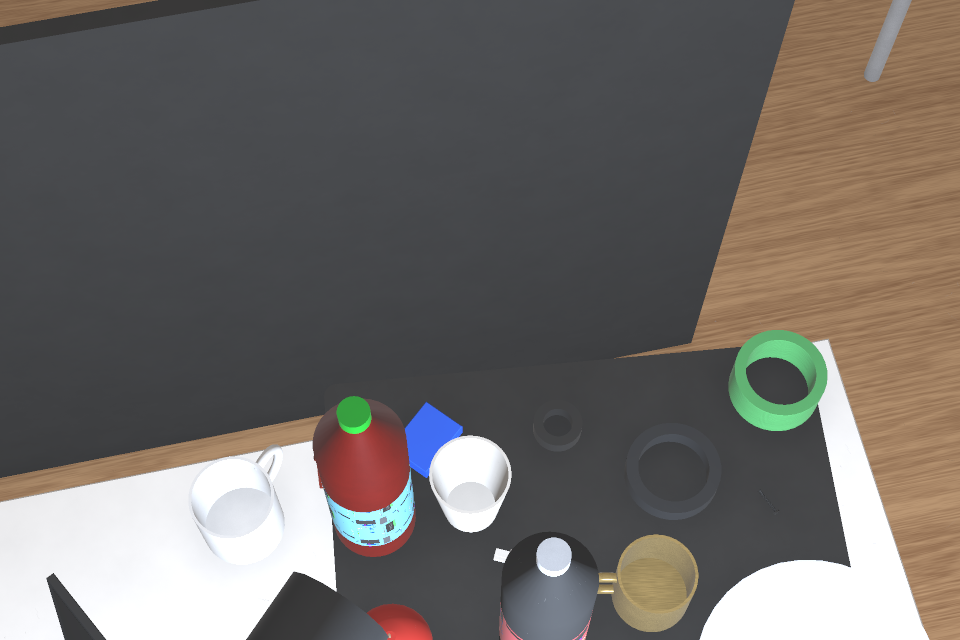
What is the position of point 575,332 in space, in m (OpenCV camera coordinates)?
(0.145, 0.019, 2.404)

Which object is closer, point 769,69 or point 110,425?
point 769,69

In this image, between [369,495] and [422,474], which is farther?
[422,474]

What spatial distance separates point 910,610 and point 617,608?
0.302m

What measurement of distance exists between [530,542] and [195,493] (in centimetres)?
39.2

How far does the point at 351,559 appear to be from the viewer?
1.673m

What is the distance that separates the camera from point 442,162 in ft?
6.101

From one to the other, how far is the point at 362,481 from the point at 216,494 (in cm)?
28.7

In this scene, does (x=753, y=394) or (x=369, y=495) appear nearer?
(x=369, y=495)

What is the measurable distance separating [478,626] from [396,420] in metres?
0.288

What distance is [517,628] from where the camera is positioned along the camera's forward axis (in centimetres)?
145.9

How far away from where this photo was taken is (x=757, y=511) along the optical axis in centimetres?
169.5

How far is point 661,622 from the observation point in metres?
1.605

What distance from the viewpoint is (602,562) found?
1.671 m

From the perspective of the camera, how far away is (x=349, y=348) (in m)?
2.283

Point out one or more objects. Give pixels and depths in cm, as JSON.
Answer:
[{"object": "mug", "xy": [652, 583], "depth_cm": 165.8}]

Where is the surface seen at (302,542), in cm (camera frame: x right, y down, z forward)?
(-18.8, 23.6, 168.1)

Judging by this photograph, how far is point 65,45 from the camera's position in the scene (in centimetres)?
151.1
